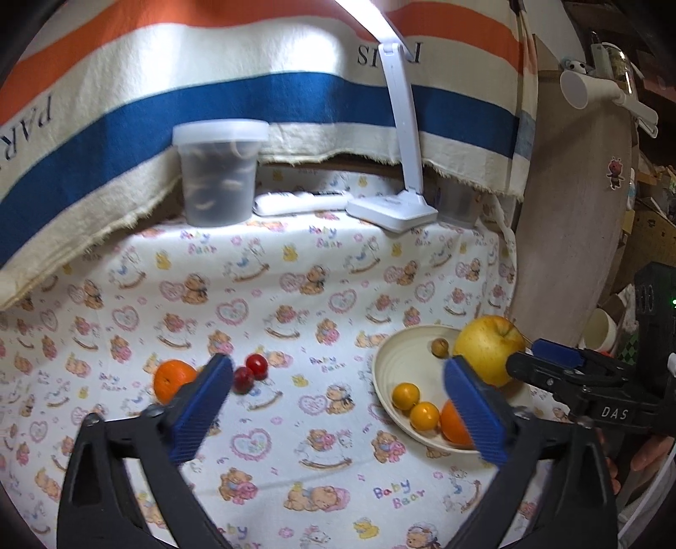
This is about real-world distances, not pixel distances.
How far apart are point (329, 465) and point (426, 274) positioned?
0.914ft

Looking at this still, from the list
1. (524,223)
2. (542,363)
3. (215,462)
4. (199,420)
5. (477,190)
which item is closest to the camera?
(199,420)

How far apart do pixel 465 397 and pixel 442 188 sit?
1.177ft

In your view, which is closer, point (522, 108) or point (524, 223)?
point (522, 108)

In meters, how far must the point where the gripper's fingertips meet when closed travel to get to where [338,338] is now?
0.198

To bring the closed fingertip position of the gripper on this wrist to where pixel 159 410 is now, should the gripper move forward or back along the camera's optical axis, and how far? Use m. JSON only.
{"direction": "back", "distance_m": 0.068}

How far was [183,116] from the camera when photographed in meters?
0.203

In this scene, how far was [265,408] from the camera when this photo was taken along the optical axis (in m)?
0.223

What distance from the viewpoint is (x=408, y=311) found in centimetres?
36.9

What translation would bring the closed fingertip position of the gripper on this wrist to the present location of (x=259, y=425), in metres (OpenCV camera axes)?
(-0.070, 0.097, 0.073)

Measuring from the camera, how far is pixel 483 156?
26.2 centimetres

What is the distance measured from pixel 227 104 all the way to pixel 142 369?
32.6 centimetres

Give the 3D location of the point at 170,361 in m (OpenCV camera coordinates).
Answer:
(-0.157, 0.075, 0.201)

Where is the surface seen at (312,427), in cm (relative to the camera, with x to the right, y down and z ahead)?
(-2.2, 13.4, 21.1)

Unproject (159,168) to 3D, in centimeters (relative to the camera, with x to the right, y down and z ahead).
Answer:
(-17.6, -11.3, 19.6)

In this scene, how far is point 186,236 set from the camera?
219mm

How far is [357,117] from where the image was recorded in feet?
1.059

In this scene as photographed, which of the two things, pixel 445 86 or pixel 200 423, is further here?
pixel 445 86

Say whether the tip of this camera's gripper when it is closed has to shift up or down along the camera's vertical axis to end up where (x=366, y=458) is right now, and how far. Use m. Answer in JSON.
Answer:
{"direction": "down", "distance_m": 0.117}

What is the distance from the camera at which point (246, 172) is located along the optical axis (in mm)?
235

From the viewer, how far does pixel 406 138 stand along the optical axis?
0.284 meters

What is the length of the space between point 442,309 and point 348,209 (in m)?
0.209

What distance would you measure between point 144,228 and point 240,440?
23.0 centimetres

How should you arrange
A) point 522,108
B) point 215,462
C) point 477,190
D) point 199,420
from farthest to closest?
point 477,190
point 522,108
point 215,462
point 199,420

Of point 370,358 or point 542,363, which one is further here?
point 370,358

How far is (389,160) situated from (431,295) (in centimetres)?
20.8

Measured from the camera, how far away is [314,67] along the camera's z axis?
0.212 meters
